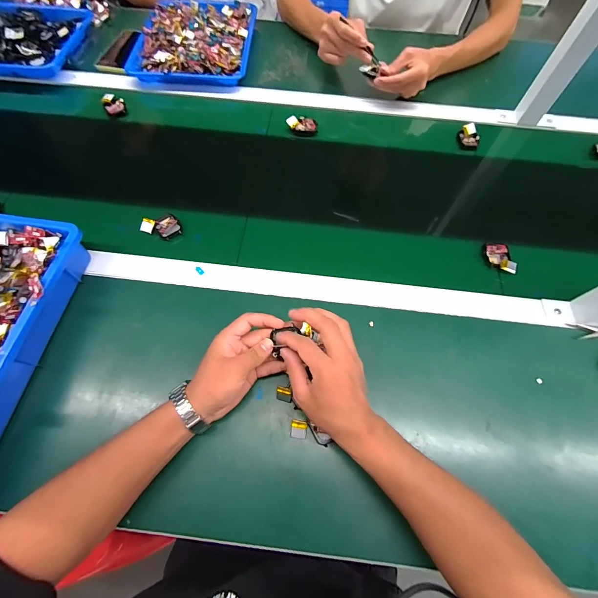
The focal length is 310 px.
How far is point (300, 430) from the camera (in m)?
0.378
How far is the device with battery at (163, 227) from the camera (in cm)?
51.2
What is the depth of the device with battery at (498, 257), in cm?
49.6
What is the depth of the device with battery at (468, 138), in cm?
61.4
